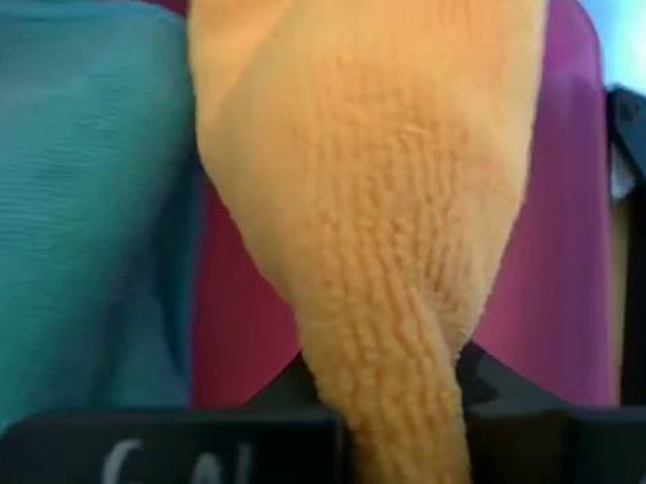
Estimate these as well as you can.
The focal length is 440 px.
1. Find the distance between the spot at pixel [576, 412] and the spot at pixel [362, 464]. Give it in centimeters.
about 3.6 cm
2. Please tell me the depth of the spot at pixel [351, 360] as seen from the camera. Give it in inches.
about 2.6 in
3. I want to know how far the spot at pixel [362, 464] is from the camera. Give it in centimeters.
about 6.2 cm
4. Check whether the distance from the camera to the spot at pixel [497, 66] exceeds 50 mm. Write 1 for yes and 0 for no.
1
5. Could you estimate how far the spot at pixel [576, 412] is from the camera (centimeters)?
about 3.6 cm
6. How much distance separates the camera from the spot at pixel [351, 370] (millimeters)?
about 66 mm
